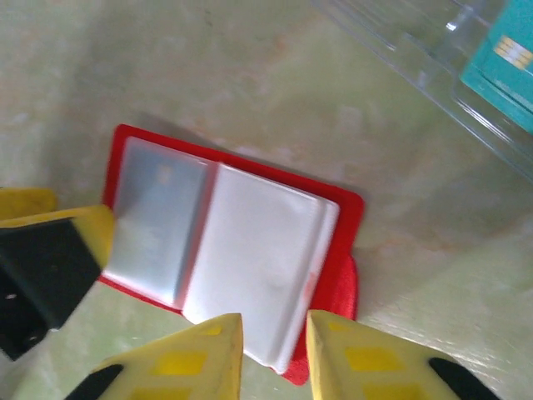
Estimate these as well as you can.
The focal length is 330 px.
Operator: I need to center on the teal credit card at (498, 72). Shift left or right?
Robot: right
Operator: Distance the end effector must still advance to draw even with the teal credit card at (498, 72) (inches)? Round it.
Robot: 2
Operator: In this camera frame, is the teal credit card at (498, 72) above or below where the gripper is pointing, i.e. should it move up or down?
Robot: up
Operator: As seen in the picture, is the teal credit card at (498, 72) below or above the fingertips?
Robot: above
